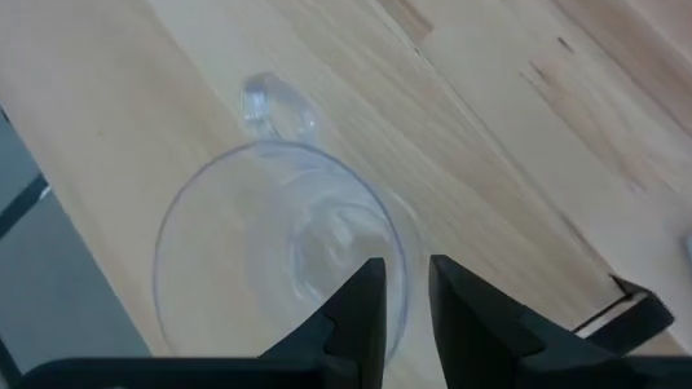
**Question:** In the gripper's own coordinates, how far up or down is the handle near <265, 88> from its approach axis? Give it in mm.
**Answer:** up: 38 millimetres

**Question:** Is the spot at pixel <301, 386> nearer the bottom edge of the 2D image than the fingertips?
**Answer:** yes

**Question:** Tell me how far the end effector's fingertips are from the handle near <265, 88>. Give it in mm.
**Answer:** roughly 132 millimetres

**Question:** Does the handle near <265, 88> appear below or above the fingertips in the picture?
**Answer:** above

